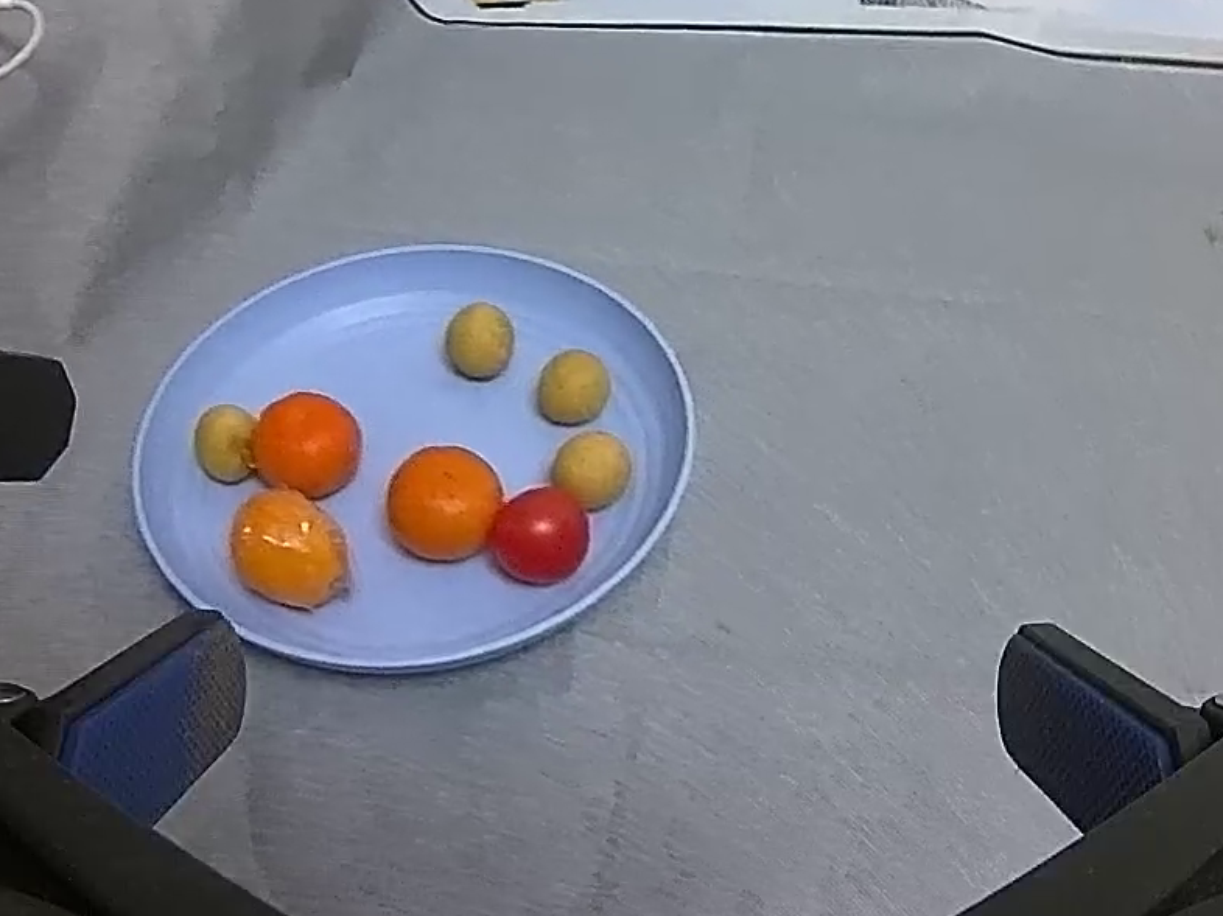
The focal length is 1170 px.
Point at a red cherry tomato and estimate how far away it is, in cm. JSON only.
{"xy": [542, 534], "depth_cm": 36.3}
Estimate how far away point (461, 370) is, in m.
0.441
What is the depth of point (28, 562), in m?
0.360
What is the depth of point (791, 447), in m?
0.423
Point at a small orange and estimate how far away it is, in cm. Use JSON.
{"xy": [283, 541], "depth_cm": 35.4}
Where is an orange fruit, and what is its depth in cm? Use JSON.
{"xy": [439, 499], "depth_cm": 36.8}
